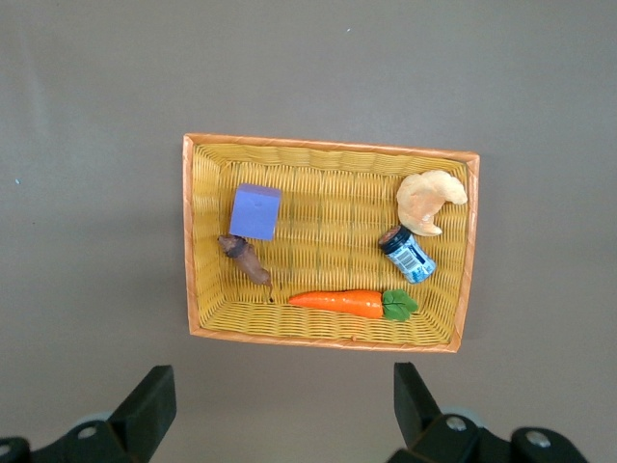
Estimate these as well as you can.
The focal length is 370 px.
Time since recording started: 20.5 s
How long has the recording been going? 20.5 seconds
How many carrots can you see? There is one carrot.
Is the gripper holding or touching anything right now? No, the gripper isn't holding or touching anything.
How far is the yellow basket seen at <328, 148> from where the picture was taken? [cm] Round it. approximately 49 cm
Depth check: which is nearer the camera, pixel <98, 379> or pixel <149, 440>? pixel <149, 440>
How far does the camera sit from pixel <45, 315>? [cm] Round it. approximately 60 cm
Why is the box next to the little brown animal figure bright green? The box isn't green; it's a bluish-purple colour.
